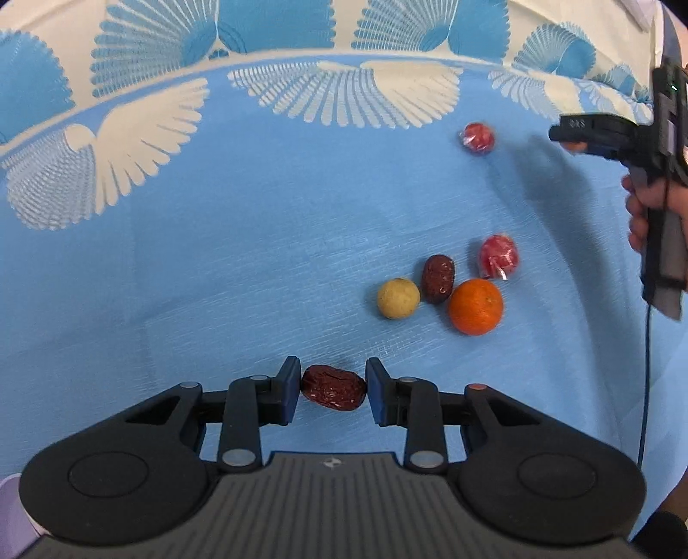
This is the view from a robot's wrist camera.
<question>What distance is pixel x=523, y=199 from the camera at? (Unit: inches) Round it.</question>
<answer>10 inches from the camera.</answer>
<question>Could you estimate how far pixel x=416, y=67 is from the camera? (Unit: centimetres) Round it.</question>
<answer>Roughly 32 centimetres.</answer>
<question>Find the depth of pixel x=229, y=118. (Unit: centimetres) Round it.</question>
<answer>The depth is 26 centimetres.</answer>
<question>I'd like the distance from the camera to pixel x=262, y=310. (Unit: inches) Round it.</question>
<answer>Roughly 8 inches from the viewpoint.</answer>
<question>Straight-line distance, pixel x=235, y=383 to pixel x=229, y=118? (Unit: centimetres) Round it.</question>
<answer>Somewhere around 26 centimetres.</answer>
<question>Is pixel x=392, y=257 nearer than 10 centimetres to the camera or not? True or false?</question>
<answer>False.</answer>
